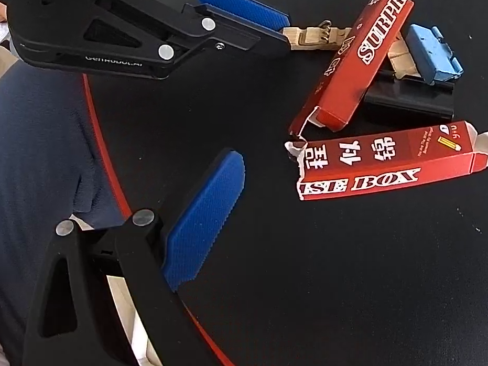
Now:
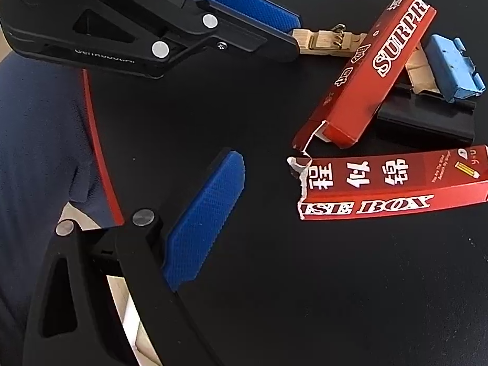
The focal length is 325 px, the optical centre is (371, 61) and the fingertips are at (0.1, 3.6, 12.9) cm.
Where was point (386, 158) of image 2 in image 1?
[374, 137]
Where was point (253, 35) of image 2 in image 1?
[248, 35]
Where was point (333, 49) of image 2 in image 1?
[321, 43]
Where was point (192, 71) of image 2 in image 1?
[192, 72]
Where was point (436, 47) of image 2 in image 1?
[415, 35]
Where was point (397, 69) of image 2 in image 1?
[380, 57]
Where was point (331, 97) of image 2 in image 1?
[321, 86]
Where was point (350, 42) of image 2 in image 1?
[336, 36]
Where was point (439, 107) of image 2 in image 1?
[421, 89]
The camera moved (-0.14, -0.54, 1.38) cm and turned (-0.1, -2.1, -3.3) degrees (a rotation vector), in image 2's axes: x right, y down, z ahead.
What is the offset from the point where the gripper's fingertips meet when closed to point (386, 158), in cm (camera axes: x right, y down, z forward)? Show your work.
Match in image 1: (374, 137)
Lens distortion: too large to triangulate
Depth by eye ≈ 11.9 cm
Right of the camera ≈ 0.6 cm
Down from the camera ≈ 3.7 cm
From the fingertips = (right, down, depth) − fingertips = (0.6, 3.7, 11.9) − (0.1, 3.6, 12.9) = (0.5, 0.1, -1.0) cm
Between the fingers? yes
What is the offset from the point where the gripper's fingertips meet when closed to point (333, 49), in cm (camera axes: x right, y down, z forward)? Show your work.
Match in image 1: (321, 43)
Lens distortion: small
Without the rotation = (321, 43) rotated by (0.1, 2.1, 3.3) degrees = (334, 40)
Parallax in y = 40 − 49 = -9 px, too small to triangulate
Depth by eye ≈ 15.9 cm
Right of the camera = (x − centre x) × depth / focal length = (333 − 371) × 15.9 / 325 = -1.9 cm
Down from the camera = (y − centre y) × depth / focal length = (49 − 61) × 15.9 / 325 = -0.6 cm
From the fingertips = (right, down, depth) − fingertips = (-1.9, -0.6, 15.9) − (0.1, 3.6, 12.9) = (-2.0, -4.2, 3.0) cm
Between the fingers? no
